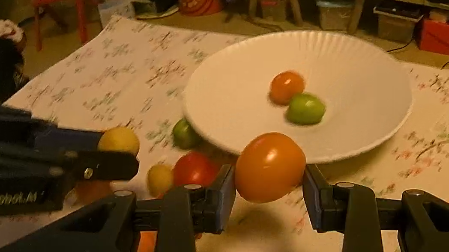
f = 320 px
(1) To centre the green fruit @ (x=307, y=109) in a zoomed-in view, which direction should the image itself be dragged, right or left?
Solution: left
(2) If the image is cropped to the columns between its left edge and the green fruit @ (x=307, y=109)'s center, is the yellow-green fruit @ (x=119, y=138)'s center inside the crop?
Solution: yes
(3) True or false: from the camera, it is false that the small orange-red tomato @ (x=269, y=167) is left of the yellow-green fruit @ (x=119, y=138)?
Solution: true
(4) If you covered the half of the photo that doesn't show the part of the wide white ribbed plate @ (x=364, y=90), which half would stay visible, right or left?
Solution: right
